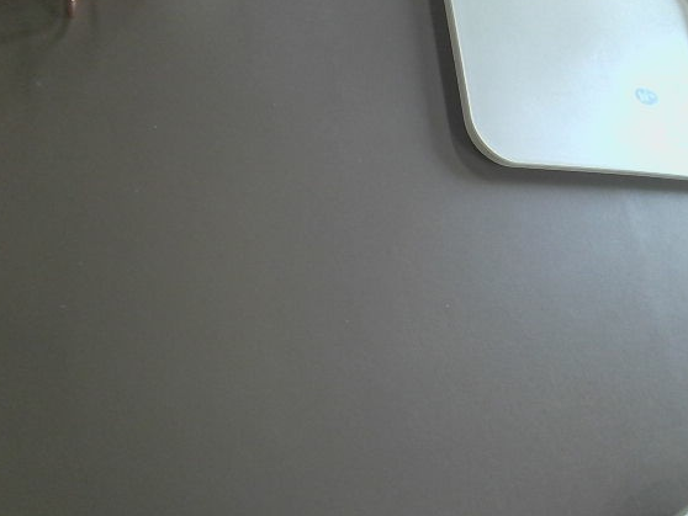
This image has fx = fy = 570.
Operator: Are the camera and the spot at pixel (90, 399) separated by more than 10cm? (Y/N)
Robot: Y.
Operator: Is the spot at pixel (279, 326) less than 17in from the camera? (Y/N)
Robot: Y.
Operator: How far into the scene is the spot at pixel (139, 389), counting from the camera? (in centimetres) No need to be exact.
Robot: 28cm.
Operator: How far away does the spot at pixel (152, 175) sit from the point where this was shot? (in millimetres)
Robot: 312mm.
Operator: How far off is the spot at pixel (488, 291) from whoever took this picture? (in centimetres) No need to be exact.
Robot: 38cm.
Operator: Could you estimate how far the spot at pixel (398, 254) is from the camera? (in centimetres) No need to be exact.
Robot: 36cm.
